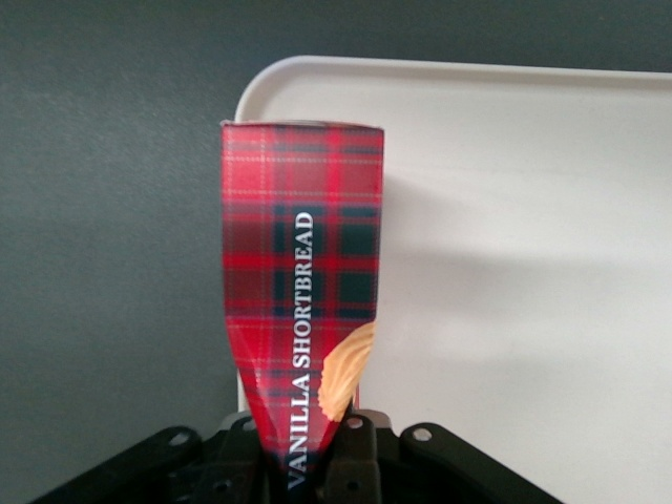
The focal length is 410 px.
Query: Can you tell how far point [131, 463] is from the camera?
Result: 9.9 cm
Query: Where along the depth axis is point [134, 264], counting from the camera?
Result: 20.1 cm
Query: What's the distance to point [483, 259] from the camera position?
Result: 21.2 cm
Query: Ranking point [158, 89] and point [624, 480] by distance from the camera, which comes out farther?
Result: Point [624, 480]
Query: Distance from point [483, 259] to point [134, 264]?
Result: 17.7 cm
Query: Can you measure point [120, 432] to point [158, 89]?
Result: 17.4 cm
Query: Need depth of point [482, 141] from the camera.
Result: 20.5 cm
